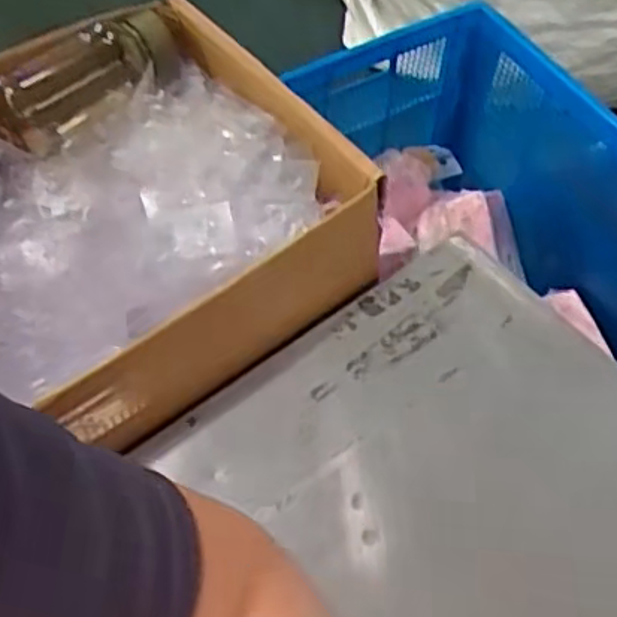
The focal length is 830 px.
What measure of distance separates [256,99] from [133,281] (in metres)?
0.24

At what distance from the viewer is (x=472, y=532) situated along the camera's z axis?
2.212 feet

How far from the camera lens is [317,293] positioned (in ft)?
2.71

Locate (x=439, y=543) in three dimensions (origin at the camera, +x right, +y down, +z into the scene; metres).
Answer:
(0.106, 0.190, 0.676)

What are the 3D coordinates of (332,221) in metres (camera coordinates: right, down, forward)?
(0.023, -0.083, 0.799)

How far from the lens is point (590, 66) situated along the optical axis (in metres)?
2.03

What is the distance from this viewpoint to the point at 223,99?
884 millimetres

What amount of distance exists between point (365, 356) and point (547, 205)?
109.2cm

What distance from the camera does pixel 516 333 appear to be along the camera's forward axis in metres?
0.80

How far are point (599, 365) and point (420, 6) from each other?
163.3 centimetres

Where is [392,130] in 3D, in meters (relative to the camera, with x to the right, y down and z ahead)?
(0.173, -0.369, 1.731)

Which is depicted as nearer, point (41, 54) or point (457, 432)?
point (457, 432)

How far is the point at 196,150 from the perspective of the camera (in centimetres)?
84.6

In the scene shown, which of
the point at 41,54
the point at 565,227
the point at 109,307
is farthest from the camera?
the point at 565,227

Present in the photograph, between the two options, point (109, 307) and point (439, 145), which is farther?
point (439, 145)

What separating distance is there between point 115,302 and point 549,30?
5.025ft

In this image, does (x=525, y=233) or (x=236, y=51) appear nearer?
(x=236, y=51)

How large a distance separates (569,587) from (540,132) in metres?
1.19

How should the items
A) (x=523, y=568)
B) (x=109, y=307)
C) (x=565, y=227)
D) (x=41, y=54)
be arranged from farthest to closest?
(x=565, y=227)
(x=41, y=54)
(x=109, y=307)
(x=523, y=568)

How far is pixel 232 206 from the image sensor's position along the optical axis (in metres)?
0.81

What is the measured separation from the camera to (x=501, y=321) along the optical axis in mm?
806

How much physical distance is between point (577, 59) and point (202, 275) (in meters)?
1.58

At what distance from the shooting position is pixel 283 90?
2.762 feet
